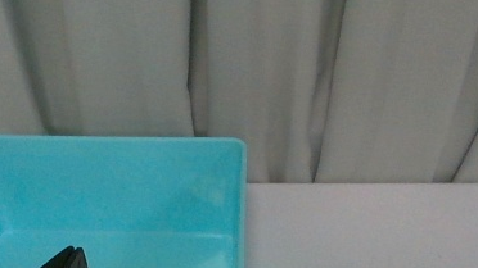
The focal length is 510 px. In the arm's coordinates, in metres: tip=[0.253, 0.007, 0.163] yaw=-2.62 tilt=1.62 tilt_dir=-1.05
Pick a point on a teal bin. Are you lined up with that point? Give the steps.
Teal bin: at (213, 213)
Going straight down, the gripper lands: below the picture
Error right in the picture ≈ -0.027 m
Error up in the picture ≈ 0.304 m
Picture right, in the arm's axes = (cos(yaw), sin(yaw)) = (cos(-2.62), sin(-2.62)) = (-0.867, -0.498)
Picture up, in the arm's axes = (-sin(yaw), cos(yaw)) = (0.498, -0.867)
Move = error right × picture right + error up × picture up = -0.027 × (-0.867, -0.498) + 0.304 × (0.498, -0.867) = (0.175, -0.250) m
Goal = tip + move = (0.253, 0.007) + (0.175, -0.250) = (0.428, -0.243) m
Distance to move = √(0.175² + (-0.250)²) = 0.305 m
Lined up (within 0.02 m)? 0.305 ≥ 0.02, so no
